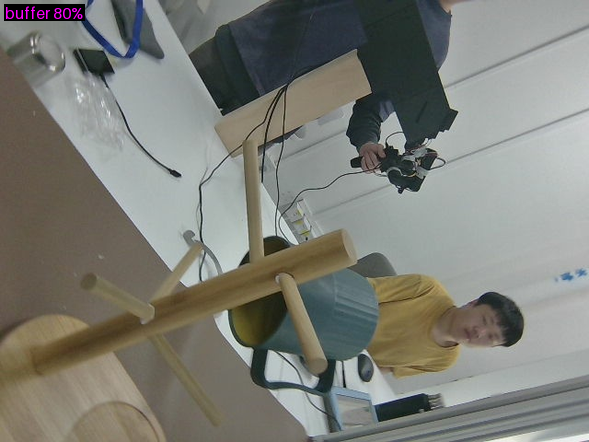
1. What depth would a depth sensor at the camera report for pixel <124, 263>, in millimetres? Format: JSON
{"result_mm": 489}
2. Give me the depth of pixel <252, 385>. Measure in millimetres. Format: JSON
{"result_mm": 593}
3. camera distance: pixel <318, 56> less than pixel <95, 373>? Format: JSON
{"result": false}
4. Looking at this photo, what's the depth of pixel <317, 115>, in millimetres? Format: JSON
{"result_mm": 979}
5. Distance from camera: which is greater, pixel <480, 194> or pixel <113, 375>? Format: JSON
{"result": "pixel <480, 194>"}
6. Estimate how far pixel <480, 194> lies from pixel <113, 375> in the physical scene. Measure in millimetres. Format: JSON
{"result_mm": 2415}
